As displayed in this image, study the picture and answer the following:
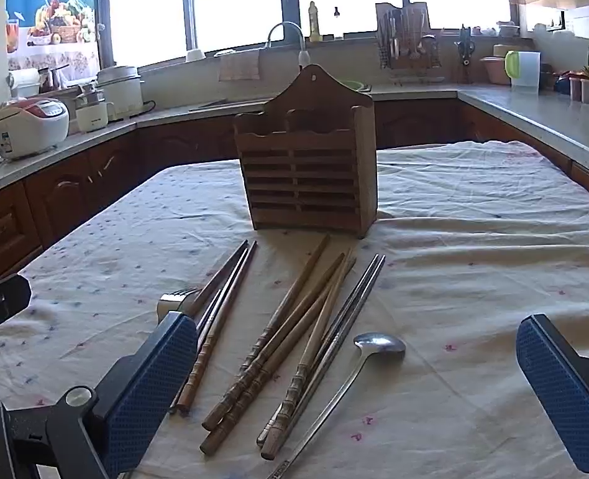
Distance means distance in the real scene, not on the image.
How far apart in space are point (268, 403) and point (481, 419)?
0.123 m

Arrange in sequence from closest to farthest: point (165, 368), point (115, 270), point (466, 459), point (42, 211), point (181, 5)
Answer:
point (165, 368) → point (466, 459) → point (115, 270) → point (42, 211) → point (181, 5)

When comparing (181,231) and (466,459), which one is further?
(181,231)

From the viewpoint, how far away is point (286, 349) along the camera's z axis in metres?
0.257

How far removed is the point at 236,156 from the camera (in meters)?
1.579

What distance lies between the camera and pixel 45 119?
113.7cm

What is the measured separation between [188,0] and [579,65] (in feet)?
7.105

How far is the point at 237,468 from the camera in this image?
17.6cm

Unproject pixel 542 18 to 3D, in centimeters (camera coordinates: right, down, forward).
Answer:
(119.3, -108.4, 136.4)

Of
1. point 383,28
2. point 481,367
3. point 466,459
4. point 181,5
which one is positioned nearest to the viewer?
point 466,459

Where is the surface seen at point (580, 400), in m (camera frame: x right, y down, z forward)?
(0.060, 0.037, 0.061)

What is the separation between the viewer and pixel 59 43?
5.720 feet

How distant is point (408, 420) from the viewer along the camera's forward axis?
189 millimetres

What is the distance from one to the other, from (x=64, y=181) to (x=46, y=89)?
825 mm

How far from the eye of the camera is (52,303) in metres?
0.349

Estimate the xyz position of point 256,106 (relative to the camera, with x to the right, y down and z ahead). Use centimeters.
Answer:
(-16.0, -52.4, 145.8)

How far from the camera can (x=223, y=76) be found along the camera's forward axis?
1942mm

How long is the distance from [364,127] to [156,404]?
0.347 meters

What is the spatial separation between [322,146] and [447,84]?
140.1cm

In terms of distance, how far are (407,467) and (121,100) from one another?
2.105m

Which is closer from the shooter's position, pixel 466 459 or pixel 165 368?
pixel 165 368

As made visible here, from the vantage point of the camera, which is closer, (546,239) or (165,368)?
(165,368)

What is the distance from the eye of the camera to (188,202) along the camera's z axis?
0.587m
